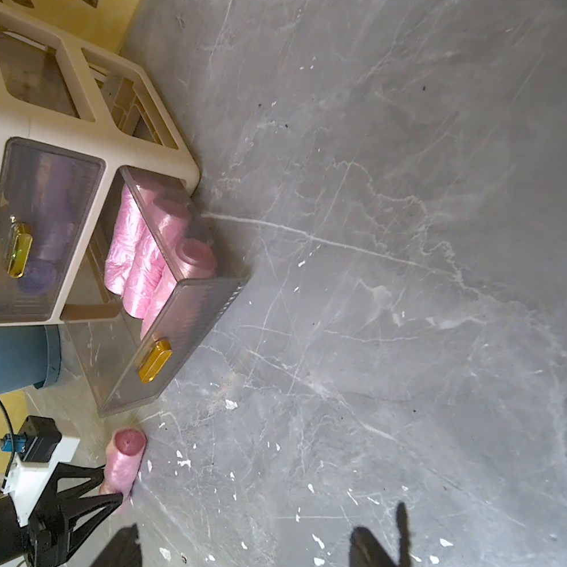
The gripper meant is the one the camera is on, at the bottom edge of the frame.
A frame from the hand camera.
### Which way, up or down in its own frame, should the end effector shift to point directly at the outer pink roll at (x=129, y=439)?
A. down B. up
A

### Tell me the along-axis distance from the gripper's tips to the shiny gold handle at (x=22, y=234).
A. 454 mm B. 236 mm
B

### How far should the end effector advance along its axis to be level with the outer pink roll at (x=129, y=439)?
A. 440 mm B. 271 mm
B

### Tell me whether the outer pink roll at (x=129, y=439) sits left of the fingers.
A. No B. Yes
B

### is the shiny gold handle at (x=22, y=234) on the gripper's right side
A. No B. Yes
A

